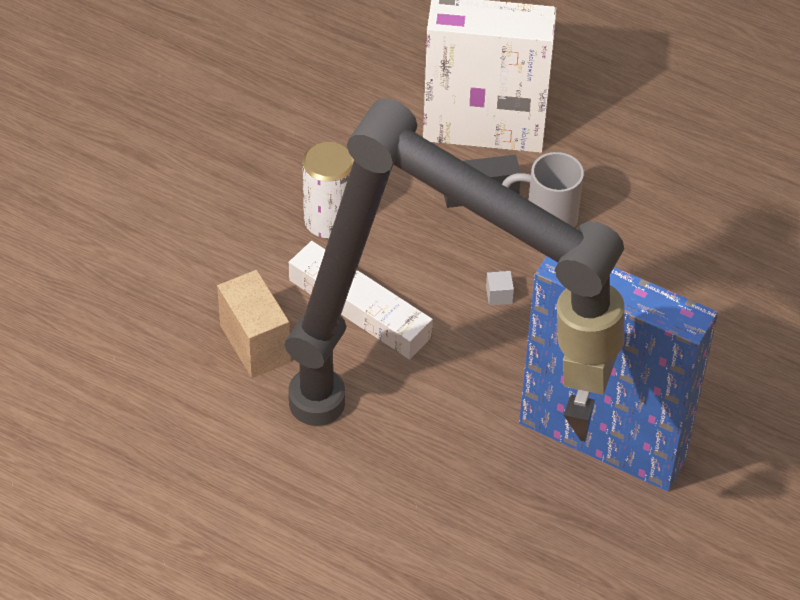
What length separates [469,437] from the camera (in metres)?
2.699

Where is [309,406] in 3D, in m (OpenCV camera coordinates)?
(-0.109, 0.128, 2.680)

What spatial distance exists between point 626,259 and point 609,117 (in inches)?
9.68

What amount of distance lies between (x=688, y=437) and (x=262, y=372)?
528mm

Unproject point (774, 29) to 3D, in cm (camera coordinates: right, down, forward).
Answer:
(52.5, -37.9, 312.8)

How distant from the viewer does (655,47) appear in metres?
3.103

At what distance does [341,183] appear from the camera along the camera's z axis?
110.18 inches

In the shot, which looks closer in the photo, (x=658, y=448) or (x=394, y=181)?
(x=658, y=448)

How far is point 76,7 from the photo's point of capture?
10.271ft

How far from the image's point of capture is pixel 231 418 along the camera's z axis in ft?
8.891

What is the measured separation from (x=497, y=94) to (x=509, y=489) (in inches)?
21.67

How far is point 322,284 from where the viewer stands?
8.184 ft

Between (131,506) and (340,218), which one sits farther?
(131,506)

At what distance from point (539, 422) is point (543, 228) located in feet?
1.598

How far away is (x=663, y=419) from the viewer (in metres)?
2.554

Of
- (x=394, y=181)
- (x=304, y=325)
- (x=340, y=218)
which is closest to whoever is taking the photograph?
(x=340, y=218)

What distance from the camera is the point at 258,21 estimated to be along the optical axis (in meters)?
3.120
